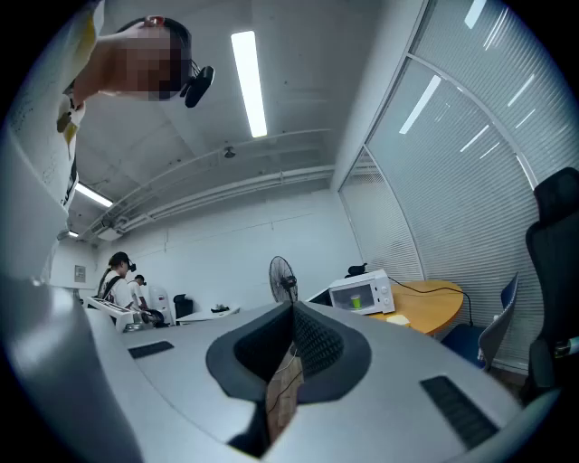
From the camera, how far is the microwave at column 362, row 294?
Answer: 1.0 m
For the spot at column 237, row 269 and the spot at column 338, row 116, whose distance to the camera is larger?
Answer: The spot at column 237, row 269
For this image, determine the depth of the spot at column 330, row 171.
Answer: 2.7 m
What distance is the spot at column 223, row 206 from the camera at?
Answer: 3.0 m
